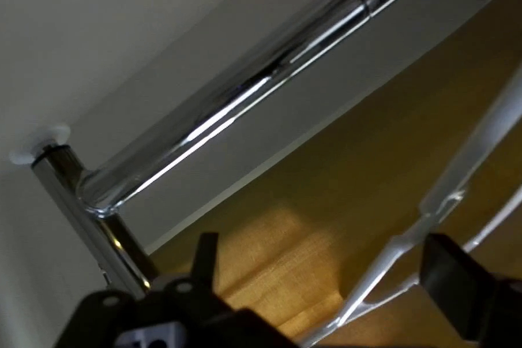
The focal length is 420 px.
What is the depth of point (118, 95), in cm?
167.1
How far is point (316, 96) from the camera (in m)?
1.402
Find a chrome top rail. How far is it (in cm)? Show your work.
Position in the image: (255, 76)
Edges: (222, 74), (249, 110)
Span in pixels = √((249 - 222)² + (110 - 74)²) = 45 px
Actual span ≈ 2.1 cm
Depth = focal length × actual span / span in pixels = 420 × 2.1 / 45 = 19.6 cm
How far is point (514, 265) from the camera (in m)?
1.144
